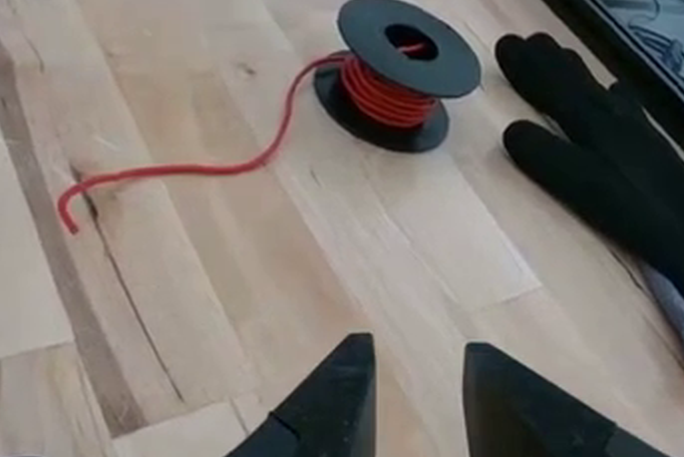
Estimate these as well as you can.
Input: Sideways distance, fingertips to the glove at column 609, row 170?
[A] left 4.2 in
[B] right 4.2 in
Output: B
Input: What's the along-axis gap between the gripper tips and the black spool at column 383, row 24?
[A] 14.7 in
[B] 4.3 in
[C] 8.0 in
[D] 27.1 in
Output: C
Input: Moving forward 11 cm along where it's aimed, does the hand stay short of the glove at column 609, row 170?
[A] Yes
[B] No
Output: A
